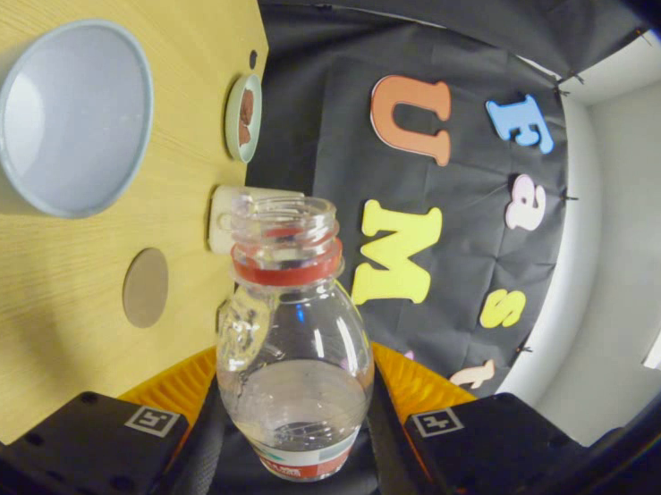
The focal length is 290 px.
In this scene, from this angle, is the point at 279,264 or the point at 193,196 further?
the point at 193,196

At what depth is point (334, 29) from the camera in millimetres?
735

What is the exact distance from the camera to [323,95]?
765 mm

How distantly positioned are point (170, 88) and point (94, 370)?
34.4 centimetres

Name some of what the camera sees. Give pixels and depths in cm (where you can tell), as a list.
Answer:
- bottle (293, 346): 9.3 cm
- worktop (12, 319)
- cup (61, 118)
- coaster (146, 287): 26.3 cm
- small dish (244, 116)

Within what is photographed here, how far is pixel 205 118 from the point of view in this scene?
35.8 cm

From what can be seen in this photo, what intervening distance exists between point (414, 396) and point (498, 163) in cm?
117.8

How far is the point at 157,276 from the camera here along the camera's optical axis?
28.6 cm

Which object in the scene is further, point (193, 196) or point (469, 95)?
point (469, 95)

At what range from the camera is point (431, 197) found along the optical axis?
911 millimetres

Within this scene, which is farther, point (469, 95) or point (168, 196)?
point (469, 95)

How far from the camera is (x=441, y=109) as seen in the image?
0.878 m

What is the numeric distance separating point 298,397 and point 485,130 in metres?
1.202

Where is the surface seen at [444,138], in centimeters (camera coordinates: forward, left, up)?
(89.4, -40.3, 41.8)

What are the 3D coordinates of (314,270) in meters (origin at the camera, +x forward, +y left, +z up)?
(0.092, 0.005, -0.008)

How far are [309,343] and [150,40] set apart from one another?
1.098ft

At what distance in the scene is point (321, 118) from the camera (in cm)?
77.6

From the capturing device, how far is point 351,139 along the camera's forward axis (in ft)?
2.663
